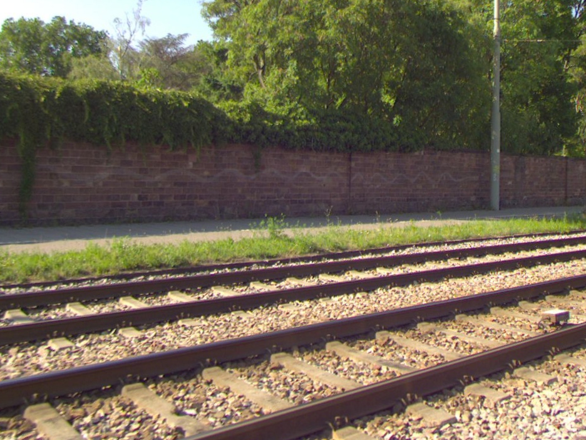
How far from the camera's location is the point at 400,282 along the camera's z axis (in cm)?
877

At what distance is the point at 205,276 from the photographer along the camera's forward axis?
905cm

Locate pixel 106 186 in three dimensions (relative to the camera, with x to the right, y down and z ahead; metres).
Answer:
(-4.46, -0.78, 14.94)

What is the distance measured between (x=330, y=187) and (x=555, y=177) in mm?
14534

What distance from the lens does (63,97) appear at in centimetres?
1392

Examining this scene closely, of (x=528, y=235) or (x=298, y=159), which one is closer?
(x=528, y=235)

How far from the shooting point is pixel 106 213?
14919 mm

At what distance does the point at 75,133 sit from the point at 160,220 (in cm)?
297

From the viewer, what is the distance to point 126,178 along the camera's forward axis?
50.1ft

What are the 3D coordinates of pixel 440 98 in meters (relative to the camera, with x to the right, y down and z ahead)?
(5.22, -4.14, 21.62)

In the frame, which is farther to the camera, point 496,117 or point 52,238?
point 496,117

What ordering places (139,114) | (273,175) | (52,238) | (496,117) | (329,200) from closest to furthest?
1. (52,238)
2. (139,114)
3. (273,175)
4. (329,200)
5. (496,117)

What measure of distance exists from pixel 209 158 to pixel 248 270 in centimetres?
701

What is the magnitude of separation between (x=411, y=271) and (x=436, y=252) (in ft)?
4.28

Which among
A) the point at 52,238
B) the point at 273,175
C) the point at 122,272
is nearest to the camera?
the point at 122,272

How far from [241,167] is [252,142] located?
29.4 inches

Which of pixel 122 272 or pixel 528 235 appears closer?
pixel 122 272

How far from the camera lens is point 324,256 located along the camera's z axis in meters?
11.5

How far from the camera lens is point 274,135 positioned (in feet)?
58.1

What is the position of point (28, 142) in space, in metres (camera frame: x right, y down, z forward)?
(-5.68, -1.61, 13.40)

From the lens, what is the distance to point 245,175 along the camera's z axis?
57.6 feet

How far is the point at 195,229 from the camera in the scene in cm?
1460

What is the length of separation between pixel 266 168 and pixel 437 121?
931 cm
